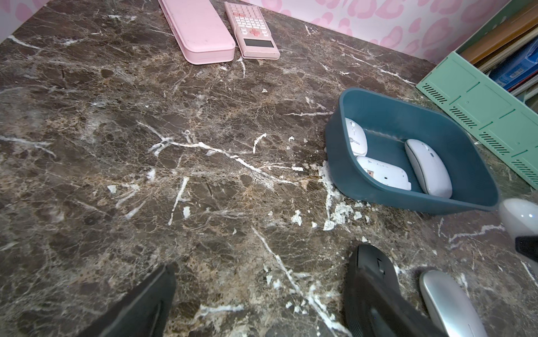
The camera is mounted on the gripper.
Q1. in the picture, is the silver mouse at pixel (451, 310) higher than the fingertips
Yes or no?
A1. No.

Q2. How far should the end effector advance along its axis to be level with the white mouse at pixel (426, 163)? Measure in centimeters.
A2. Something like 22.0 centimeters.

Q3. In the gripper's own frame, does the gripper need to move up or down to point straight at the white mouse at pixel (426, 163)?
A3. The gripper should go down.

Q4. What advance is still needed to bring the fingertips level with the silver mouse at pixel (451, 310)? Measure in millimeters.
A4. 61 millimeters along the approach axis.

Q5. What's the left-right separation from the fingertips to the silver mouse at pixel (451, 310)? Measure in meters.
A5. Should be 0.218 meters to the right.

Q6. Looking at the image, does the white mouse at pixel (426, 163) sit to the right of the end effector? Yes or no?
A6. yes

